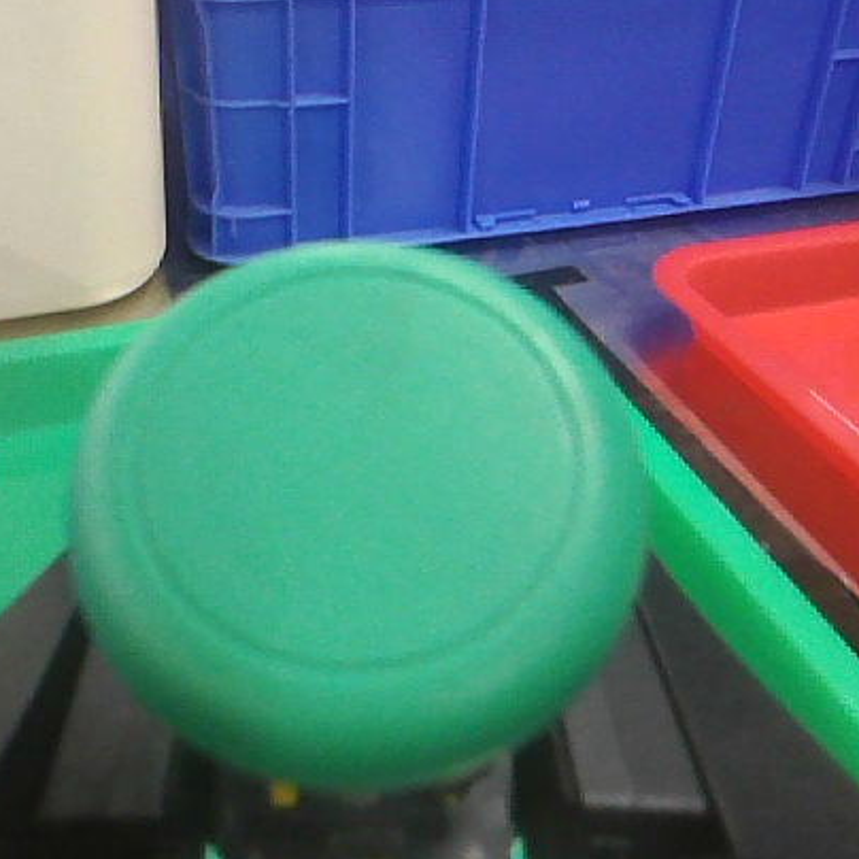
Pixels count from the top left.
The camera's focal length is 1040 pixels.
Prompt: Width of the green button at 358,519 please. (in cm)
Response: 3.8cm

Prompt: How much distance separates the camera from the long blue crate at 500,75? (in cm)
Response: 51.4cm

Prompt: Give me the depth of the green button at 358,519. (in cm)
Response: 6.9cm

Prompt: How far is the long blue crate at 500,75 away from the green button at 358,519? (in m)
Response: 0.468m

